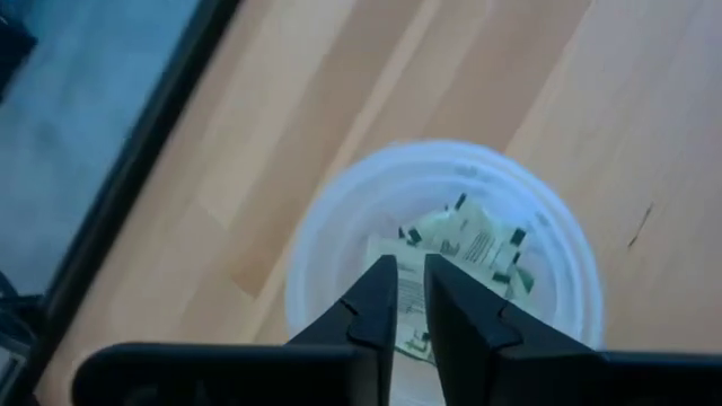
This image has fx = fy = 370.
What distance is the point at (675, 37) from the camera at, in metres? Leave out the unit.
0.186
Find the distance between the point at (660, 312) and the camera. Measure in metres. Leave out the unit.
0.168
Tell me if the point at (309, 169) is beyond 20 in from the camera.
no
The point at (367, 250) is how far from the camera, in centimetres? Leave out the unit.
17.3
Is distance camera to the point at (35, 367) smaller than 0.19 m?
no
